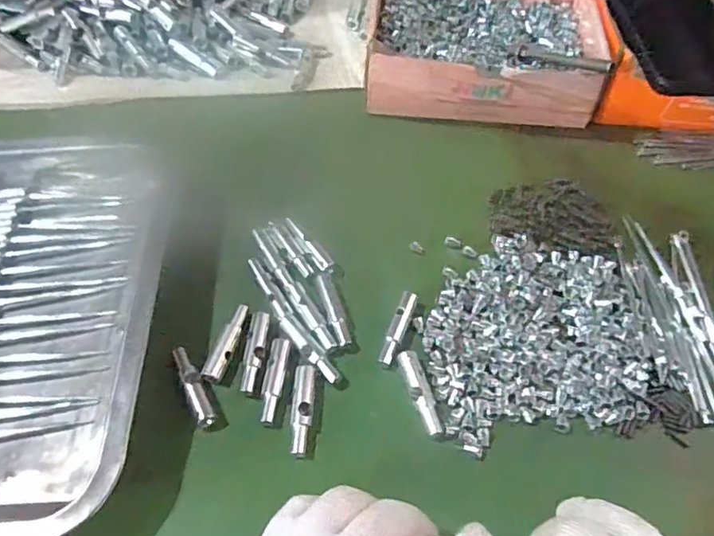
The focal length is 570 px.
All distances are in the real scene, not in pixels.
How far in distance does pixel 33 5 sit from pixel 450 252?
0.434 metres

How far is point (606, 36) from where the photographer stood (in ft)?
1.376

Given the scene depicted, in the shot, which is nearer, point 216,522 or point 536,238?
point 216,522

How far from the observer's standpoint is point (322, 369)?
1.085ft

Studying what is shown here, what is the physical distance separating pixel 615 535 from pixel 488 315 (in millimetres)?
154

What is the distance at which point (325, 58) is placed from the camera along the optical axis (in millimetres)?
494

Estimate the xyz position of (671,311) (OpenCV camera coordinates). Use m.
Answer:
(0.196, 0.027, 0.352)

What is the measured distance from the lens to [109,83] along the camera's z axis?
47.2 centimetres

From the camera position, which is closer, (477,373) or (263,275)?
(477,373)

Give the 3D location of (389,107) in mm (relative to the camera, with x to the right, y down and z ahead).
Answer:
(25, -125, 443)

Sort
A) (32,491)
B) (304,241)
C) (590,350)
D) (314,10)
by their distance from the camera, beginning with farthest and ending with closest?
1. (314,10)
2. (304,241)
3. (590,350)
4. (32,491)

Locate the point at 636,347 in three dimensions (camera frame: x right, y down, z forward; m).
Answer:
(0.167, 0.048, 0.337)

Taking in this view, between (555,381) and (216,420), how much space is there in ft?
0.643

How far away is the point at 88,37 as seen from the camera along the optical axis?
1.599 feet

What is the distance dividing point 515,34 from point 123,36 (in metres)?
0.330

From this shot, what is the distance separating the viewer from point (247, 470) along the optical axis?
0.311 m

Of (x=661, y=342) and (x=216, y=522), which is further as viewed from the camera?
(x=661, y=342)

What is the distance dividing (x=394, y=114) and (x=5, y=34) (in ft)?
1.142

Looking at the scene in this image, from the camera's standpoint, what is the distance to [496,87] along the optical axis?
41.6 centimetres

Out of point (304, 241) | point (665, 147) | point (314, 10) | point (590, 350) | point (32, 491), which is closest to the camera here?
point (32, 491)

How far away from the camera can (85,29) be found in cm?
49.0

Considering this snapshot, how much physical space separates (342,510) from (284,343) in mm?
115

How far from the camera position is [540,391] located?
12.82 inches
